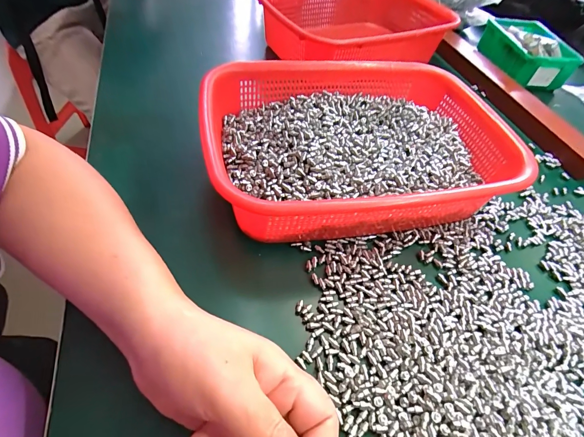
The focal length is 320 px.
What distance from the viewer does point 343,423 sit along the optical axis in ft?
0.676

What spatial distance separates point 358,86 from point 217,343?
0.336 meters

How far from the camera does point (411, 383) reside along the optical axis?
220 mm

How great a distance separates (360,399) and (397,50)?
18.69 inches

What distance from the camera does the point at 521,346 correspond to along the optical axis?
0.805 ft

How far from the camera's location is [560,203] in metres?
0.366

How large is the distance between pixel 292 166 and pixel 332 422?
0.201 m

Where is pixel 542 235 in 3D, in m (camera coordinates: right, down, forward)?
(0.254, 0.017, 0.329)

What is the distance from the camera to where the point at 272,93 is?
0.366 m

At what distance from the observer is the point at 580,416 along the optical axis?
0.223 m

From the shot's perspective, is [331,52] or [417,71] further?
[331,52]

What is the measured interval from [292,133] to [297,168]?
1.73 inches

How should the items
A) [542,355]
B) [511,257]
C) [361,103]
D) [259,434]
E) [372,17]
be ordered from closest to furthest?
1. [259,434]
2. [542,355]
3. [511,257]
4. [361,103]
5. [372,17]

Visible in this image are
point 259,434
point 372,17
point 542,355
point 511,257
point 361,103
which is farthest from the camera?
point 372,17

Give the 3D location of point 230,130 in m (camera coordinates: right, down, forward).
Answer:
(-0.062, -0.089, 0.328)

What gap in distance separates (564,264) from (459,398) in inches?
7.59

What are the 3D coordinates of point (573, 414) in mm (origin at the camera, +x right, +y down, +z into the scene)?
(193, 135, 222)

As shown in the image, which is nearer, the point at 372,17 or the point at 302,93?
the point at 302,93

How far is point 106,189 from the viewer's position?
0.246 metres

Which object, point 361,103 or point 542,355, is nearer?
point 542,355

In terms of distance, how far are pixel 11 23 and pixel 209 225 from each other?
2.942ft

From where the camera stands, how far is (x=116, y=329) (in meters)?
0.183

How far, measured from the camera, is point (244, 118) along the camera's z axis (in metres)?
0.342
